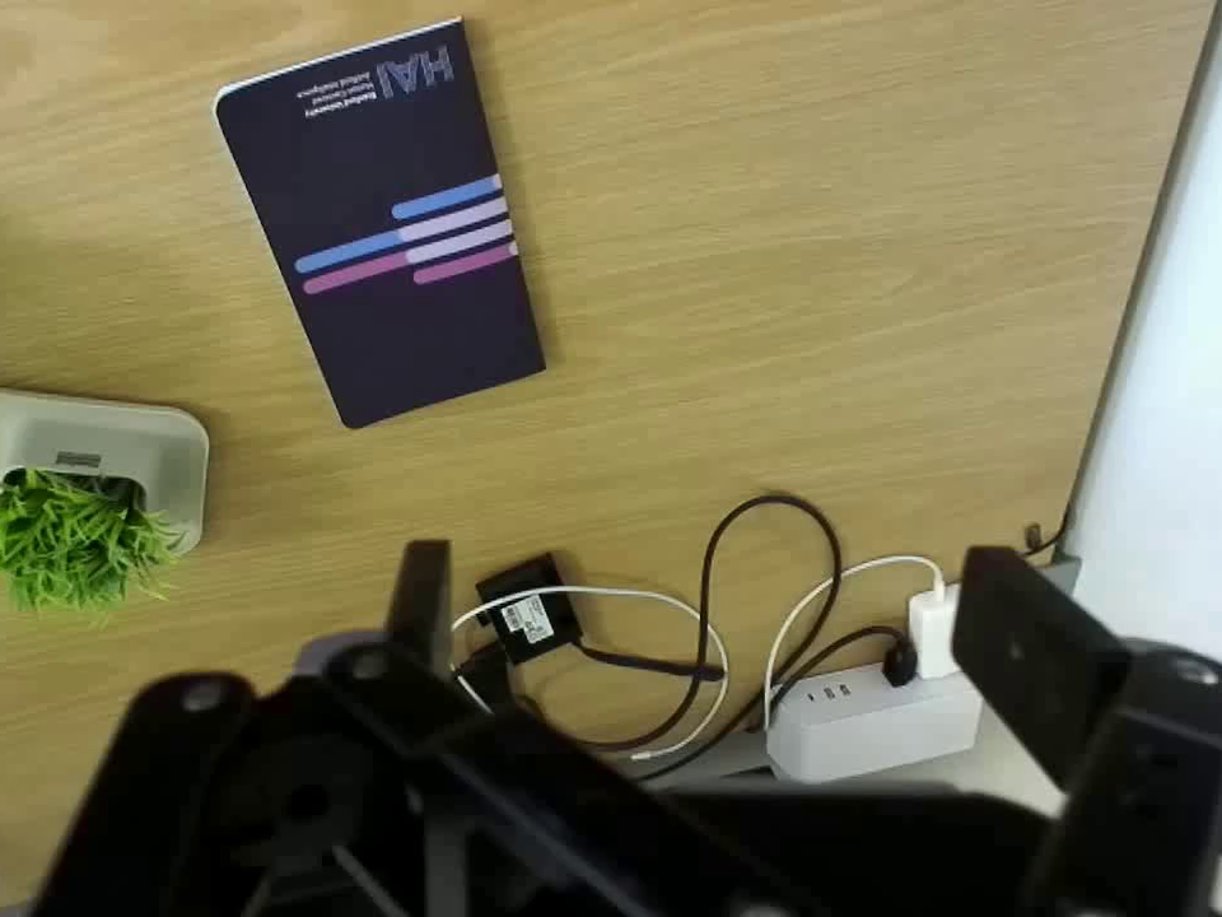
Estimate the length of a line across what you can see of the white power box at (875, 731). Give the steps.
Actual span ≈ 9.7 cm
Endpoints: (861, 666), (884, 768)
Span in pixels = √((884 - 861)² + (768 - 666)²) = 105 px
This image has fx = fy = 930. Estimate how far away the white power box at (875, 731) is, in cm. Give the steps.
Depth = focal length · actual span / span in pixels = 930 · 9.7 / 105 = 85.9 cm
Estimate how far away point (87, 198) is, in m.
0.494
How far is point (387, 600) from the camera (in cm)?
69.8
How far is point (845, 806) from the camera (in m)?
0.094
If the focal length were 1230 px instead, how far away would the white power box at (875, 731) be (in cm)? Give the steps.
Depth = focal length · actual span / span in pixels = 1230 · 9.7 / 105 = 113.6 cm
